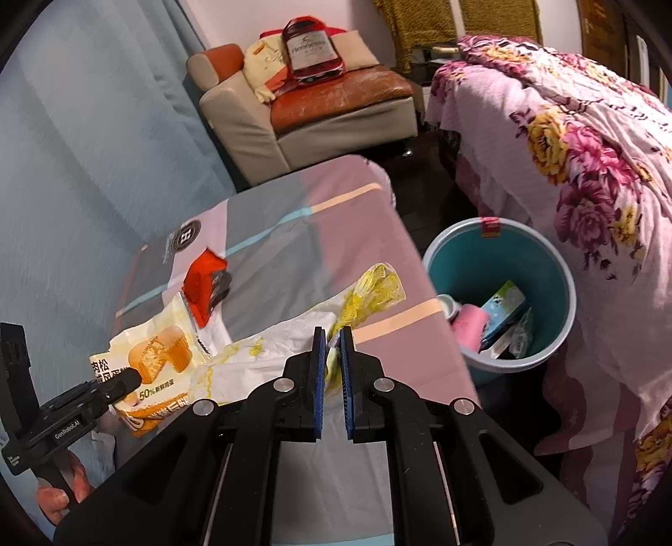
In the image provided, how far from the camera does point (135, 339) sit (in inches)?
7.20

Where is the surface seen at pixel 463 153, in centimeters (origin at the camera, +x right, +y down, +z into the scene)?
(35.5, -31.7, 58.3)

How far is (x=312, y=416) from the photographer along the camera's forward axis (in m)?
0.07

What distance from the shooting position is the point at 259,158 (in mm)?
1087

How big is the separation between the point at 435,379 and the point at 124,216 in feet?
2.37

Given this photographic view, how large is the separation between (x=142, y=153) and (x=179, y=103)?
372 millimetres

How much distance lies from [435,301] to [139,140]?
84.6 cm

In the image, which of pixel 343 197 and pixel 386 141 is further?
pixel 386 141

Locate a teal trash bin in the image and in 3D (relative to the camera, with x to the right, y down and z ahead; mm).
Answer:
(500,289), at (294, 32, 384)

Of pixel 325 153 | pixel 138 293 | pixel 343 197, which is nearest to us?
pixel 343 197

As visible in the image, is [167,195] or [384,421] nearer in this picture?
[384,421]

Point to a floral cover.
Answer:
(587, 139)

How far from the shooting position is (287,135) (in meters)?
1.01

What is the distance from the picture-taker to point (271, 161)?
111.1 cm

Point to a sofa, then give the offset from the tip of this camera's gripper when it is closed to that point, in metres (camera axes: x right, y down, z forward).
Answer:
[318,100], offset (-0.058, -0.781, 0.823)

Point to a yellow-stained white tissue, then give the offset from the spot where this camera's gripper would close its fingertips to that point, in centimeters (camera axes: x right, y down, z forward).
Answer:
[277, 344], offset (-2.9, 0.1, -0.5)

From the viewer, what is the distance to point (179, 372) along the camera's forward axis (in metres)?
0.18

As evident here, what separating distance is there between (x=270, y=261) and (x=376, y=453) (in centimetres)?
26.7

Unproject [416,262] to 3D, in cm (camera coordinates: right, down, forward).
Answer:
(9.4, -0.9, 27.9)

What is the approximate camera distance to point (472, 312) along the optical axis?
35.7 centimetres

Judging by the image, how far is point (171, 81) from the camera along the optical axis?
2.186 feet
